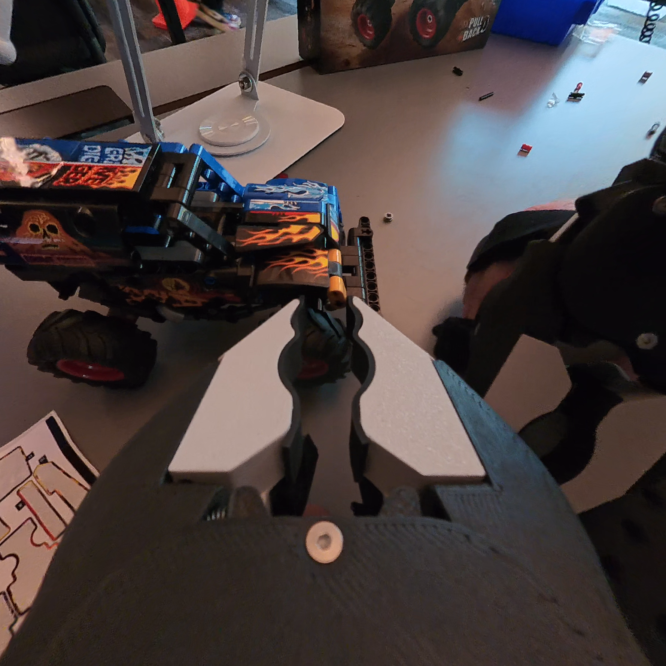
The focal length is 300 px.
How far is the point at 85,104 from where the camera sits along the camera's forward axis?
35.6 cm

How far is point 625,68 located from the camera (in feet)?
1.402

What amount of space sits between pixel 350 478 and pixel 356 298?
0.101 meters

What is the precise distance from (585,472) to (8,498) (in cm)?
27.2

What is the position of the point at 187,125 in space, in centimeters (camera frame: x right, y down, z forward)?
(-16.0, -22.8, 32.8)

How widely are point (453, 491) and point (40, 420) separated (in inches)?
8.99

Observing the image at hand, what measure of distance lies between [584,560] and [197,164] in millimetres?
167

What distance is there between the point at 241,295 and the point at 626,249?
0.146m

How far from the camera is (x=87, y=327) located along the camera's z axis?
0.495ft

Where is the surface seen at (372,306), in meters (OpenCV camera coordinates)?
(0.021, -0.014, 0.162)

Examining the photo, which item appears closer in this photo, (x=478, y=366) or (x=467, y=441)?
(x=467, y=441)

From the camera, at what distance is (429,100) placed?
374 mm

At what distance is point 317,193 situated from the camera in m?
0.151

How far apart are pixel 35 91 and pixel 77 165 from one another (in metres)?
0.439

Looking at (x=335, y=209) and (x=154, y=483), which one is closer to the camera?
(x=154, y=483)

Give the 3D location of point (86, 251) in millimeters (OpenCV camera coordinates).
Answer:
(-100, -33, 121)

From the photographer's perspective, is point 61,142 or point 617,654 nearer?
point 617,654

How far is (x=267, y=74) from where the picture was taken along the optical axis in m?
0.405

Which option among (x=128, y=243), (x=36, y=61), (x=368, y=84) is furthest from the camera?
(x=36, y=61)

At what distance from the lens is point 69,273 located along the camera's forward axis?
0.132m

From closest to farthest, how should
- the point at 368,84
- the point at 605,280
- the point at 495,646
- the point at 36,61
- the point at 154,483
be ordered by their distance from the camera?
the point at 495,646
the point at 154,483
the point at 605,280
the point at 368,84
the point at 36,61

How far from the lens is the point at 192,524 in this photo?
0.178 ft

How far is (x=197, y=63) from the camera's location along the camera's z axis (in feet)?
1.372
